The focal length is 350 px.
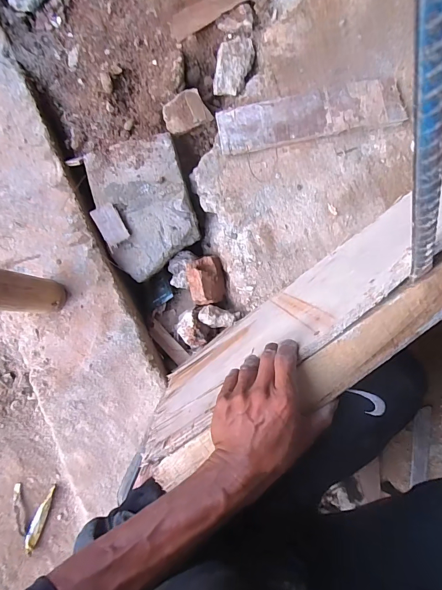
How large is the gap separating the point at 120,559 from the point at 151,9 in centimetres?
103.8

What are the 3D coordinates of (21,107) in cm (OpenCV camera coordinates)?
(-43.5, -40.7, 76.7)

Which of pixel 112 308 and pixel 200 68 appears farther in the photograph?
pixel 200 68

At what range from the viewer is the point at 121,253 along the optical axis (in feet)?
2.46

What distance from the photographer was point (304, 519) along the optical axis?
0.42m

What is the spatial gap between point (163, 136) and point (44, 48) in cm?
37.4

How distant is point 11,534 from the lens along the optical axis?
69.5 centimetres

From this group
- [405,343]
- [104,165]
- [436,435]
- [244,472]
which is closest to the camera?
[244,472]

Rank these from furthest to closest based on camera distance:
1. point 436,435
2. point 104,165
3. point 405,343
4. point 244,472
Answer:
point 104,165
point 436,435
point 405,343
point 244,472

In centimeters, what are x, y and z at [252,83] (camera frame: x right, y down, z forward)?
(7.0, -47.7, 79.5)

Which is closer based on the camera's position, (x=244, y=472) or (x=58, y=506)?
(x=244, y=472)

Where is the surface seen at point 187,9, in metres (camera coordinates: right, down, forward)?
(-0.077, -0.655, 0.808)

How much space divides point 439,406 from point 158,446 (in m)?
0.58

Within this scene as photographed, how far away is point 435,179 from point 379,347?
0.655ft

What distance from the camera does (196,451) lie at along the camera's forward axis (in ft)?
1.29

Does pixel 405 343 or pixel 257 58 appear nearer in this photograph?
pixel 405 343

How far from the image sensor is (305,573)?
0.41 meters

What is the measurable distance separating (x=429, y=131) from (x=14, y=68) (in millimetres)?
917

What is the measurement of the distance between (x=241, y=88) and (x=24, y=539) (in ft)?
3.43

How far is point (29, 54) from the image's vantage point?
0.81m

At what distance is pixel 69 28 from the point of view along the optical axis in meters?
0.83

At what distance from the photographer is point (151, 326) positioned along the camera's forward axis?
0.78m

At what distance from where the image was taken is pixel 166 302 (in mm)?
785
